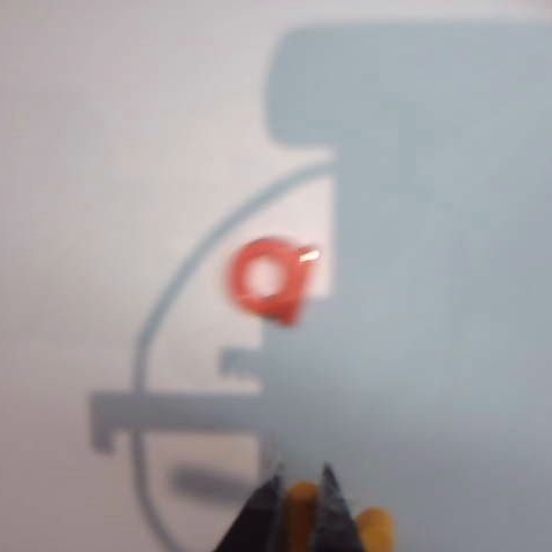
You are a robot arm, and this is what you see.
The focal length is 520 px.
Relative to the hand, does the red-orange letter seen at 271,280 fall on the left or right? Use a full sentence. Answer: The lateral correction needed for the red-orange letter seen at 271,280 is to the left.
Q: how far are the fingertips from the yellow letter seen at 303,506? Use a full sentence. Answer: Distance from the claw tips to the yellow letter seen at 303,506 is estimated at 0.7 cm.
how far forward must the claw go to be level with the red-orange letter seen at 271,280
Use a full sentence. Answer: Only counting the approach direction, the red-orange letter seen at 271,280 is forward of the fingertip plane by 5.8 cm.
